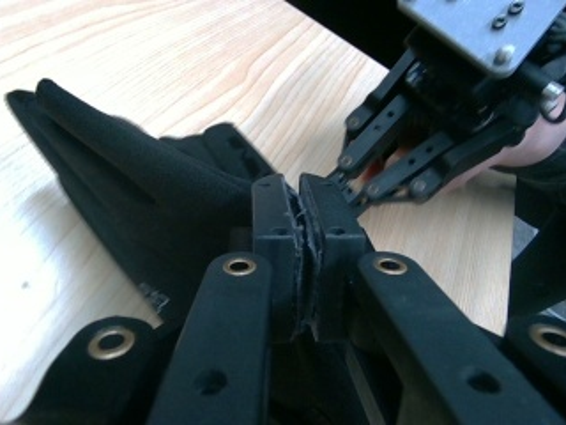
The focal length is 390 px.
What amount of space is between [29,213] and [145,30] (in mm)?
171

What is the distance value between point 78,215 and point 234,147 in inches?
3.85

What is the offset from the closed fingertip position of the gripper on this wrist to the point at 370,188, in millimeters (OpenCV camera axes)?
(40, -14, 90)

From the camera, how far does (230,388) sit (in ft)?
0.16

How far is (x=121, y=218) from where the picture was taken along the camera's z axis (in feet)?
0.55

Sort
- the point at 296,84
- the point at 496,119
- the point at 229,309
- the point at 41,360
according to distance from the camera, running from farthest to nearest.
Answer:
the point at 296,84
the point at 496,119
the point at 41,360
the point at 229,309

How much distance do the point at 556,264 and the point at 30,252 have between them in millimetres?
486

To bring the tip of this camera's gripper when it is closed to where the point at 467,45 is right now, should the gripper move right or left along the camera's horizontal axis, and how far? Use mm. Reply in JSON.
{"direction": "right", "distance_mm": 71}

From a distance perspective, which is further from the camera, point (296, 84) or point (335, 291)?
point (296, 84)

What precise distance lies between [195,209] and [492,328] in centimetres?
20.9

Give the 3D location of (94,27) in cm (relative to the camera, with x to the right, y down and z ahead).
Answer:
(-13.2, -13.0, 26.2)

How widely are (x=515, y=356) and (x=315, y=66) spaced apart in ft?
1.05

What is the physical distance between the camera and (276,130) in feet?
0.90

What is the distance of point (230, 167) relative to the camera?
22.6 cm

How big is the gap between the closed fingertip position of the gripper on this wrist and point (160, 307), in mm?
87

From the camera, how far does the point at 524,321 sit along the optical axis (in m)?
0.06

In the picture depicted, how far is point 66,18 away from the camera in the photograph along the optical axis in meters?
0.26

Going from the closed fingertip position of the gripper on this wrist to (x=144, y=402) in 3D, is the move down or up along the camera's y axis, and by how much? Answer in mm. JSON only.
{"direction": "down", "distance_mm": 25}

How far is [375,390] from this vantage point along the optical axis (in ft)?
0.23

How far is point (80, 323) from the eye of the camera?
159 millimetres

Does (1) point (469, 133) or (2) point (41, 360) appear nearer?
(2) point (41, 360)

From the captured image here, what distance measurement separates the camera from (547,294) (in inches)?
17.64

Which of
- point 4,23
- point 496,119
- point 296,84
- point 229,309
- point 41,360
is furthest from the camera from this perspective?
point 296,84

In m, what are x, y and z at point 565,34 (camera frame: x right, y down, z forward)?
(0.118, -0.075, 0.165)

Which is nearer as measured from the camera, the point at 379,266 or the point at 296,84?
the point at 379,266

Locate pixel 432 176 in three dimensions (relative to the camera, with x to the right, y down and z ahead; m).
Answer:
(0.073, -0.018, 0.192)
